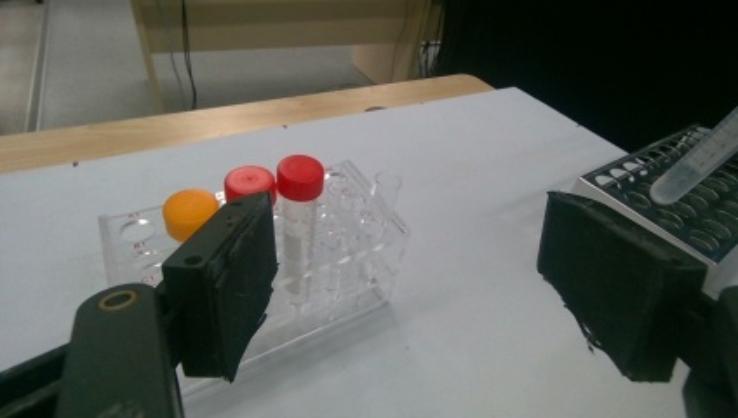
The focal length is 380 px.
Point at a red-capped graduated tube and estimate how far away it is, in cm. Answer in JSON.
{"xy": [300, 171], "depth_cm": 16.5}
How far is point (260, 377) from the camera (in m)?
0.22
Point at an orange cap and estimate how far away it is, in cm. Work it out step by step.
Position in the image: (190, 204)
Edge pixels: (167, 229), (206, 190)
Apparent span = sqrt((206 - 167)^2 + (229 - 190)^2) = 55 px
Actual span ≈ 2.1 cm
Depth = focal length * actual span / apparent span = 380 * 2.1 / 55 = 14.5 cm
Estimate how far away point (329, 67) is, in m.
2.30
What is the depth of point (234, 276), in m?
0.07
